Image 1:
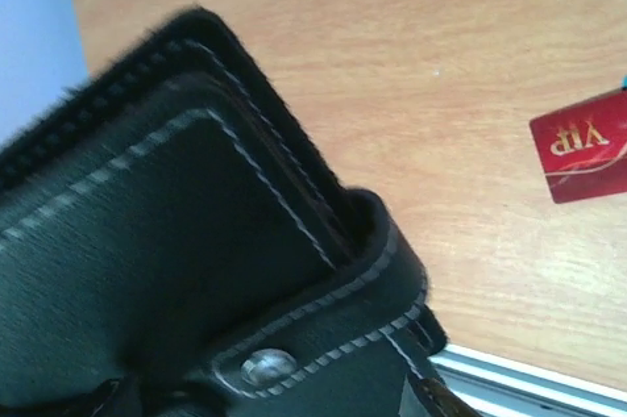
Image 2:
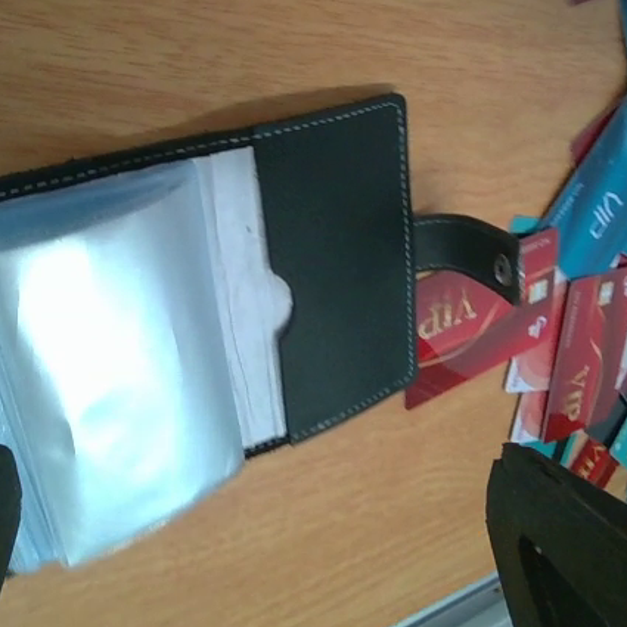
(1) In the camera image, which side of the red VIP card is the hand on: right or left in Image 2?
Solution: Left.
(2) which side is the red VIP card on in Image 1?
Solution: Right.
